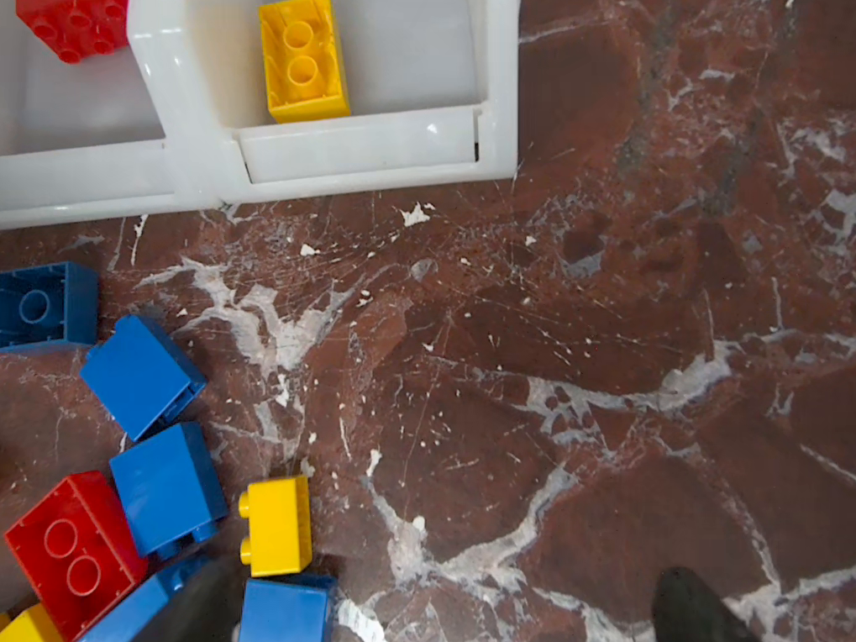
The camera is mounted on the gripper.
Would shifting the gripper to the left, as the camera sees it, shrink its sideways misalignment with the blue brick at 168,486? Yes
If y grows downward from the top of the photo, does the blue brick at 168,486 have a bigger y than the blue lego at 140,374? Yes
